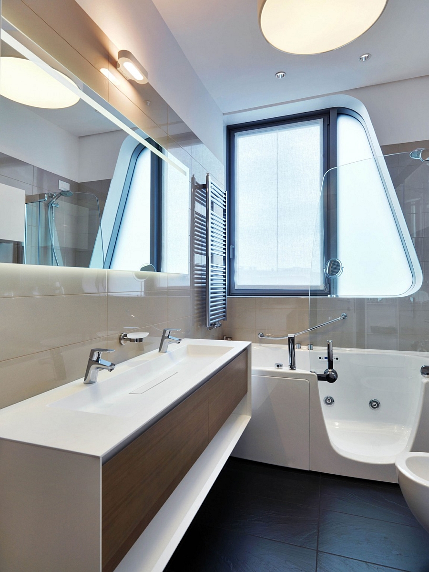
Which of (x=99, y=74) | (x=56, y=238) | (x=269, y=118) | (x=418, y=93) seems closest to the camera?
(x=56, y=238)

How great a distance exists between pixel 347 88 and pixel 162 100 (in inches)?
65.9

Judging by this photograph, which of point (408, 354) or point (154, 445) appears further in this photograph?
point (408, 354)

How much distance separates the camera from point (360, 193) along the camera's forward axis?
2162 millimetres

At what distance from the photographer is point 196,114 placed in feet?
8.40

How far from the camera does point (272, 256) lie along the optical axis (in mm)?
3223

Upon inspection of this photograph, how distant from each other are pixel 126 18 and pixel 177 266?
4.27 ft

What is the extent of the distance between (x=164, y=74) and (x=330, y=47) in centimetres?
96

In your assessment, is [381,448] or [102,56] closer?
[102,56]

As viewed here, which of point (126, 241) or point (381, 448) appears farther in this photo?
point (381, 448)

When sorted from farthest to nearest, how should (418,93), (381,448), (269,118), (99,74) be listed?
(269,118)
(418,93)
(381,448)
(99,74)

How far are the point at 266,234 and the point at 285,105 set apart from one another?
3.68 ft

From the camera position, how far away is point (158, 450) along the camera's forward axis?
0.97m

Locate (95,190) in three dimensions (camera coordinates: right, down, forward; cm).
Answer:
(-49, -39, 140)

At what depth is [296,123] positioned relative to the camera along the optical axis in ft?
10.6

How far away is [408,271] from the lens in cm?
206

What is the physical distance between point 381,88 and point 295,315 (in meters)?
1.97

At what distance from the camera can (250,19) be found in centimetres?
207

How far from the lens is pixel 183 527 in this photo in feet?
3.53

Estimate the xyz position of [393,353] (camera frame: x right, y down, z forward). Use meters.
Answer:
(1.10, 0.41, 2.12)

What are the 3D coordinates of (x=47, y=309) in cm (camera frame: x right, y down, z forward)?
(-57, 8, 117)

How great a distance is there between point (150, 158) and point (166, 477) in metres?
1.51

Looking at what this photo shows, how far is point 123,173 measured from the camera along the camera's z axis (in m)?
1.61
